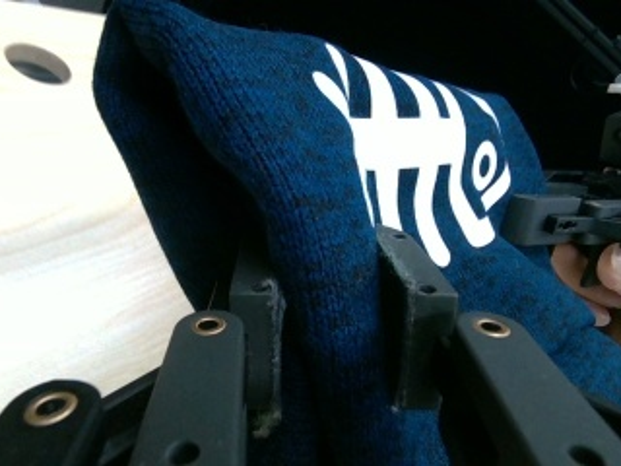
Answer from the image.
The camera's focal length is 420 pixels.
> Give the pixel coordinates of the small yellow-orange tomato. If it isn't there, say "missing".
missing
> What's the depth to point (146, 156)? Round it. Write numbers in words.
nine centimetres
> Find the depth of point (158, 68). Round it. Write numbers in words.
eight centimetres
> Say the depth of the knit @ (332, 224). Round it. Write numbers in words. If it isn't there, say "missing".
eight centimetres
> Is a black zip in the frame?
no
